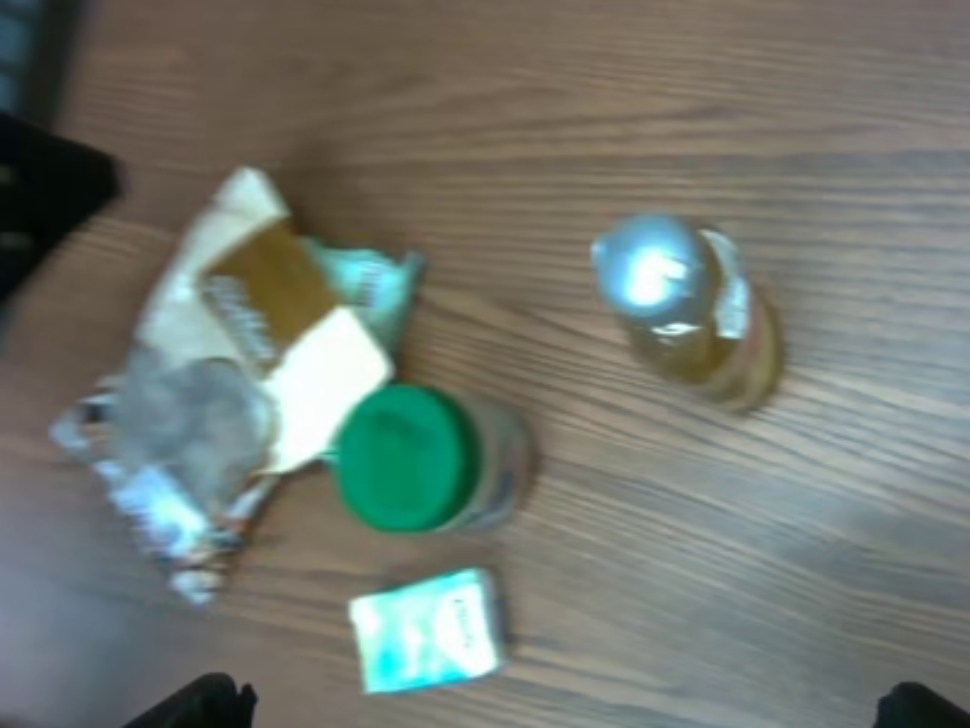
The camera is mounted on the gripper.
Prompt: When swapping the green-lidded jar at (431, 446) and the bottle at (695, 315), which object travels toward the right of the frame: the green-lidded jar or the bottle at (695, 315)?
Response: The green-lidded jar

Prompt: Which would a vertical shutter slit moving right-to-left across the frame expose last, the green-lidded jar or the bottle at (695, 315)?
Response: The green-lidded jar

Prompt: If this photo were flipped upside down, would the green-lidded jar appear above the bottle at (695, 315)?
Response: Yes

